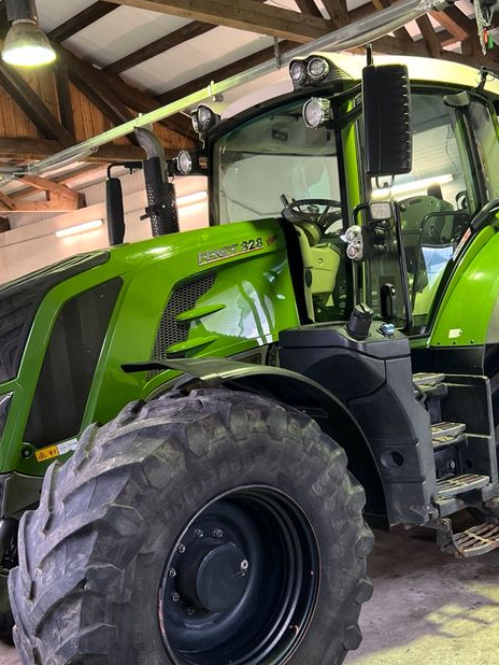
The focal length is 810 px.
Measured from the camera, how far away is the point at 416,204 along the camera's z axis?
3.69 metres

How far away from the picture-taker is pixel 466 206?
3.90 meters

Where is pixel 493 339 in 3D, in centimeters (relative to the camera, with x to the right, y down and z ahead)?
(103, 3, 342)

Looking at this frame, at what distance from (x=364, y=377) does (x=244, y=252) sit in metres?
0.69

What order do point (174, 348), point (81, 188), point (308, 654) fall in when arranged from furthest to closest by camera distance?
point (81, 188) → point (174, 348) → point (308, 654)

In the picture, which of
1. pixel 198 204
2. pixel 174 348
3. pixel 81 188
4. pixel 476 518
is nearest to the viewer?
pixel 174 348

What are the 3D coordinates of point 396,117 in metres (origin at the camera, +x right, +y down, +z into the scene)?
(0.50, -0.73, 2.77)

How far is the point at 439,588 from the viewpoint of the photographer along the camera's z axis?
3.68m

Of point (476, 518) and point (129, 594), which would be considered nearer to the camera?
point (129, 594)

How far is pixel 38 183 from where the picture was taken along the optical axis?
15815 mm

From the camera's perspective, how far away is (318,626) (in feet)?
8.47

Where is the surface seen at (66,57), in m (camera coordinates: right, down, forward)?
(-2.66, -3.99, 12.04)

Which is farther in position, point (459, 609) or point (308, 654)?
point (459, 609)

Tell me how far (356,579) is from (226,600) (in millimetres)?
444

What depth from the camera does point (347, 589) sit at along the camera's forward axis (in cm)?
263

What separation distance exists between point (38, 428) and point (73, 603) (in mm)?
812

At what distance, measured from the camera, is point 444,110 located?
150 inches

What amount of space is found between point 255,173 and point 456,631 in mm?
2171

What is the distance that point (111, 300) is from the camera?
9.48ft

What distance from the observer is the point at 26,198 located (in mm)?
18687

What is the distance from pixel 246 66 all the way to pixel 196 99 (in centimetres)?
235

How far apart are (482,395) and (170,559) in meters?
1.68

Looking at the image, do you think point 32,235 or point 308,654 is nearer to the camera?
point 308,654
